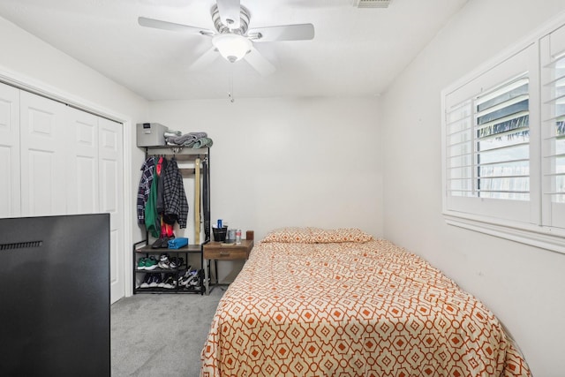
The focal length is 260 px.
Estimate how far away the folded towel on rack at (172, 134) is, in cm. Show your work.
Edges: (163, 134), (182, 132)
Actual span ≈ 23.4 cm
Span in pixels = √((182 - 163)² + (134 - 132)²) = 19 px
Depth = focal length · actual span / span in pixels = 260 · 23.4 / 19 = 320.2 cm
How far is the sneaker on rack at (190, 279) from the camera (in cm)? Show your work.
Edges: (188, 270), (188, 287)
Actual span ≈ 20.0 cm
Span in pixels = 287 - 270 = 17 px
Depth = focal length · actual span / span in pixels = 260 · 20.0 / 17 = 305.9 cm
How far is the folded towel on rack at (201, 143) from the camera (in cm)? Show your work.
Edges: (192, 145), (213, 143)
Actual span ≈ 25.7 cm
Span in pixels = √((213 - 192)² + (145 - 143)²) = 21 px
Depth = focal length · actual span / span in pixels = 260 · 25.7 / 21 = 318.2 cm
